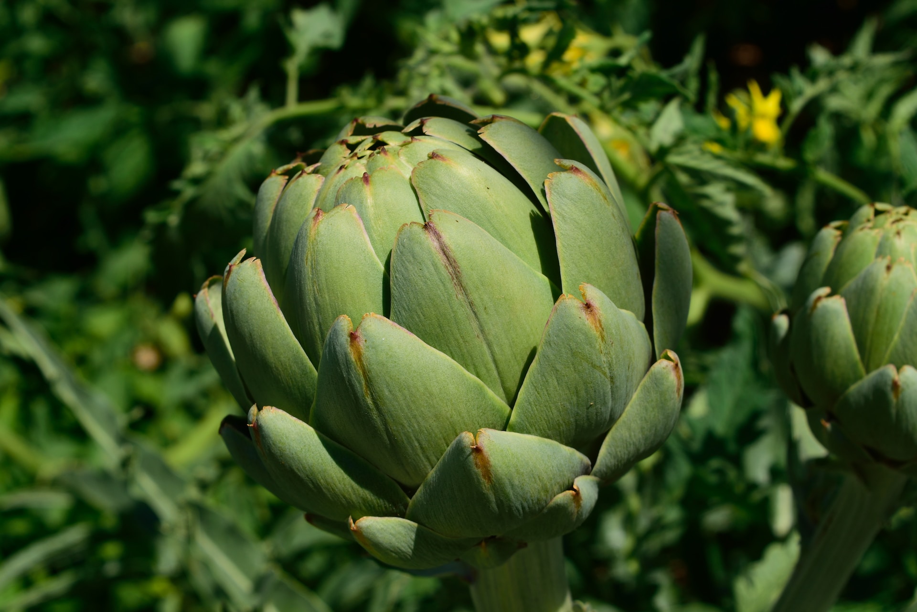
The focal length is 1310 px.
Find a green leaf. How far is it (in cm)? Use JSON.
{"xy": [397, 397], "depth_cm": 25.0}
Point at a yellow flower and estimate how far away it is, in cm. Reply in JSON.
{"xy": [765, 114], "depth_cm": 46.0}
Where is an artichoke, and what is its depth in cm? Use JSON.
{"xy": [448, 334], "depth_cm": 25.5}
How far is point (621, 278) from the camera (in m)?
0.266
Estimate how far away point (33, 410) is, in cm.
55.7
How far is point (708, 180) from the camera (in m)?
0.337
